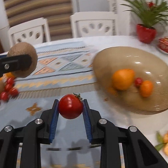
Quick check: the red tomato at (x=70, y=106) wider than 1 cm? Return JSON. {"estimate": true}
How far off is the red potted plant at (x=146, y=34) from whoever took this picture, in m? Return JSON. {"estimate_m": 0.457}
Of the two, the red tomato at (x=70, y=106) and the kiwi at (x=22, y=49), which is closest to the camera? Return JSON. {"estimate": "red tomato"}
